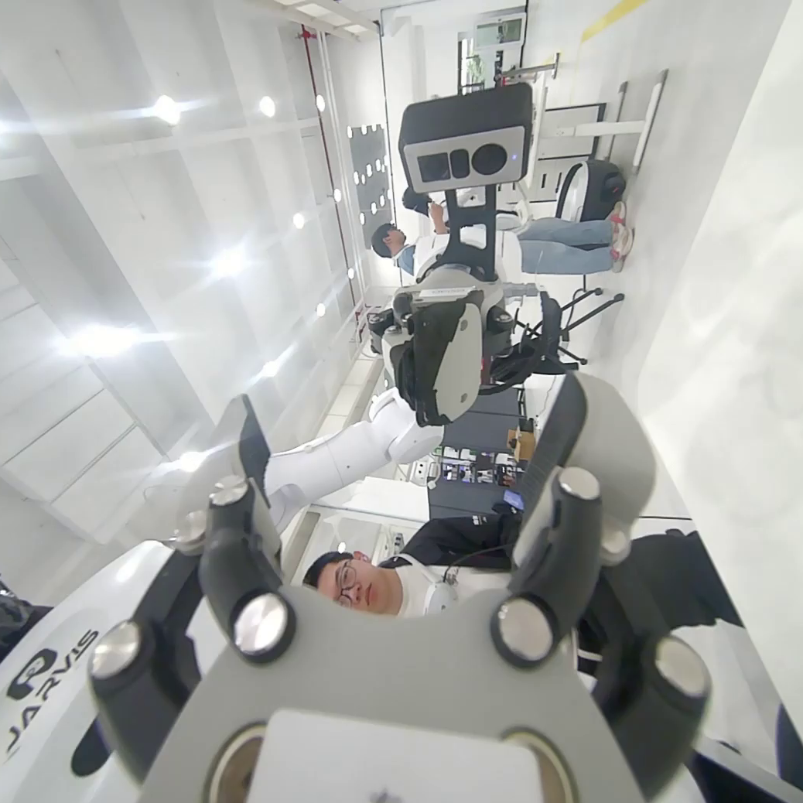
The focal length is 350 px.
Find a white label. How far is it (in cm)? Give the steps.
Location: (320, 764)
Edges: (257, 763), (536, 763)
Apparent size = 536 − 257 = 279 px
True size ≈ 3.7 cm
Depth = focal length × true size ÷ apparent size = 350 × 3.7 ÷ 279 = 4.6 cm
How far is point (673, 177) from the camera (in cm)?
169.3
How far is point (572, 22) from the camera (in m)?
3.35
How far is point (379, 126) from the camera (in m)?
5.31
